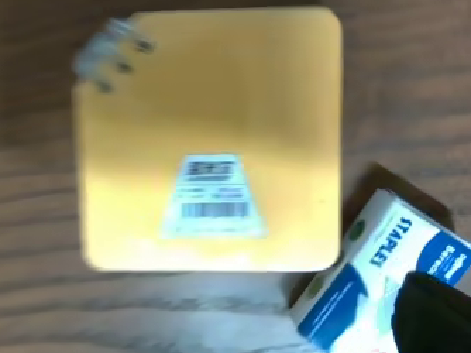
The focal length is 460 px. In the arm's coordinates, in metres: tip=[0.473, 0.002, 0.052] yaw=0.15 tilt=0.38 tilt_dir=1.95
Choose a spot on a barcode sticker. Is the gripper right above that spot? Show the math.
Barcode sticker: at (212, 209)
Where the gripper would land: (190, 226)
Offset right in the image ≈ 0.007 m
Offset up in the image ≈ 0.005 m
Image right, in the arm's axes = (cos(yaw), sin(yaw)) = (cos(0.15), sin(0.15)) = (0.989, 0.149)
Image up, in the arm's axes = (-sin(yaw), cos(yaw)) = (-0.149, 0.989)
Move = offset right × image right + offset up × image up = 0.007 × (0.989, 0.149) + 0.005 × (-0.149, 0.989) = (0.006, 0.006) m
New position = tip + move = (0.473, 0.002) + (0.006, 0.006) = (0.479, 0.008) m
Length of the move = √(0.006² + 0.006²) = 0.008 m
Lined up (within 0.02 m)? 0.008 < 0.02, so yes
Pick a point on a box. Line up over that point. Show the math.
Box: at (396, 243)
Where the gripper would land: (190, 226)
Offset right in the image ≈ 0.062 m
Offset up in the image ≈ -0.002 m
Image right, in the arm's axes = (cos(yaw), sin(yaw)) = (cos(0.15), sin(0.15)) = (0.989, 0.149)
Image up, in the arm's axes = (-sin(yaw), cos(yaw)) = (-0.149, 0.989)
Move = offset right × image right + offset up × image up = 0.062 × (0.989, 0.149) + (-0.002) × (-0.149, 0.989) = (0.062, 0.007) m
New position = tip + move = (0.473, 0.002) + (0.062, 0.007) = (0.535, 0.009) m
Length of the move = √(0.062² + 0.007²) = 0.062 m
Lined up to begin with (within 0.02 m)? 0.062 ≥ 0.02, so no
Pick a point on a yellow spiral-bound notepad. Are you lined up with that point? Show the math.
Yellow spiral-bound notepad: at (209, 88)
Where the gripper would land: (190, 226)
Offset right in the image ≈ 0.005 m
Offset up in the image ≈ 0.043 m
Image right, in the arm's axes = (cos(yaw), sin(yaw)) = (cos(0.15), sin(0.15)) = (0.989, 0.149)
Image up, in the arm's axes = (-sin(yaw), cos(yaw)) = (-0.149, 0.989)
Move = offset right × image right + offset up × image up = 0.005 × (0.989, 0.149) + 0.043 × (-0.149, 0.989) = (-0.001, 0.043) m
New position = tip + move = (0.473, 0.002) + (-0.001, 0.043) = (0.472, 0.045) m
Length of the move = √((-0.001)² + 0.043²) = 0.043 m
Lined up (within 0.02 m)? 0.043 ≥ 0.02, so no
